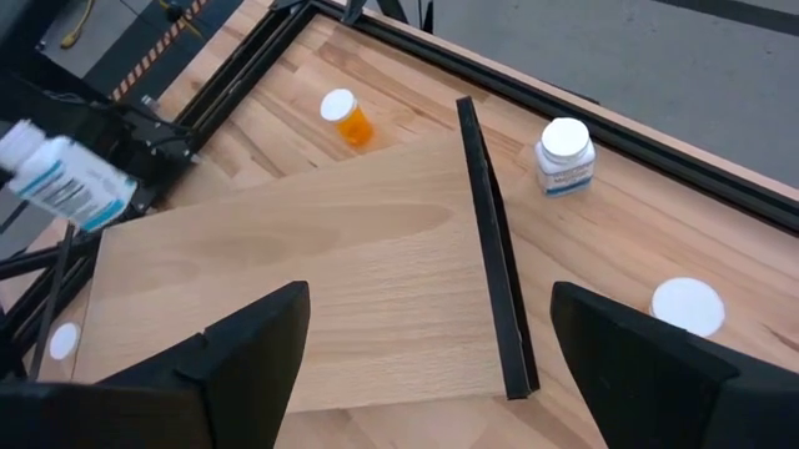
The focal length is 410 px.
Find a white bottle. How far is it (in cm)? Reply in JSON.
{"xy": [564, 149], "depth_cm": 35.3}
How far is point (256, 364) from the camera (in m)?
0.07
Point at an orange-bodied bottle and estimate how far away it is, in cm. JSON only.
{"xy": [340, 110], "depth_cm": 48.2}
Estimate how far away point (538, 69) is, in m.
1.45
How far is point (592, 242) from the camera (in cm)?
39.6
